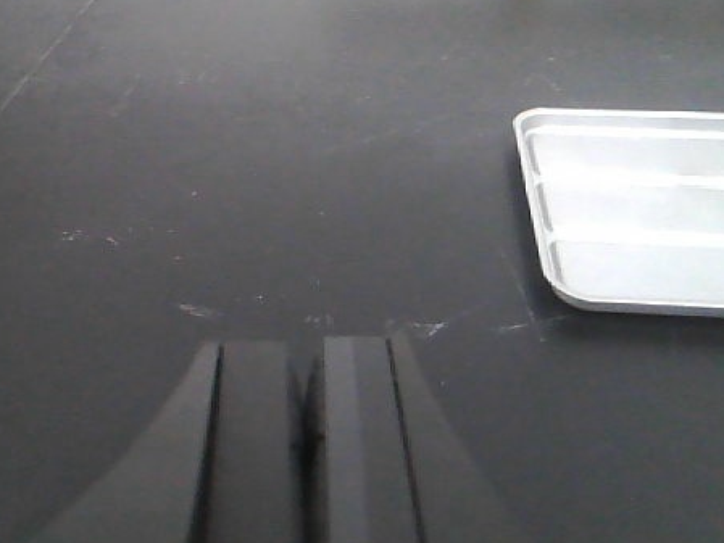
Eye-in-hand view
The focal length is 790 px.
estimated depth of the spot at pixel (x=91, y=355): 308 mm
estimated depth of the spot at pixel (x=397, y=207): 382 mm
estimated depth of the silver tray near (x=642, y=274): 343 mm
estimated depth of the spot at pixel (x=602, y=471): 275 mm
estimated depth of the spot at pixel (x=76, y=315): 324 mm
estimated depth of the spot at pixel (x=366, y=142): 426 mm
